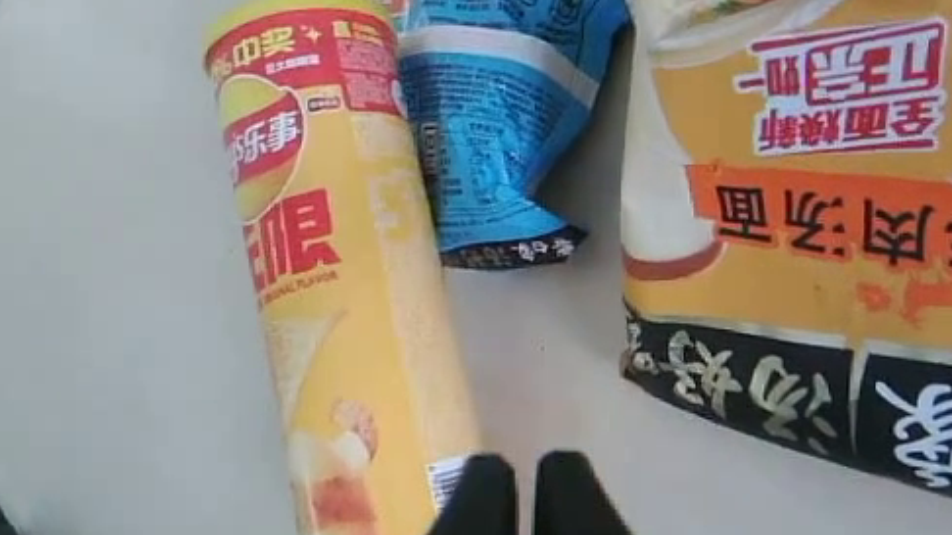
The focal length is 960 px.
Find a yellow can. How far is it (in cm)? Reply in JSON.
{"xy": [345, 306], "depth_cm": 30.5}
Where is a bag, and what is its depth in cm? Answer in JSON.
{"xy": [884, 208], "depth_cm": 21.0}
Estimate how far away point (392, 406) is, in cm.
30.0
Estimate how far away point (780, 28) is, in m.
0.205
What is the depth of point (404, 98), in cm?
35.0
